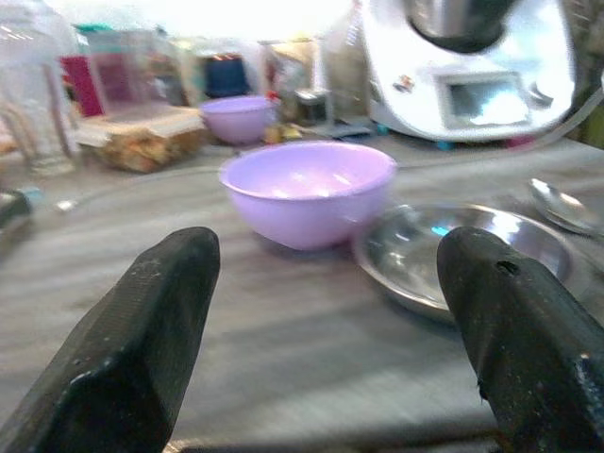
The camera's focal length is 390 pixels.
> Please report the distance between the lens and the plate @ 411,250.
Approximately 29.0 centimeters.
> Give the depth of point 323,272 relative to the camera.
Approximately 29.5 centimeters.
> Which one is less deep in the scene, point 293,301 or point 159,292?
Point 159,292.
> Find the depth of point 322,424.
Approximately 19.1 centimeters.
> How far does point 552,416 lie from the point of view of this shot?
Approximately 6.1 centimeters.
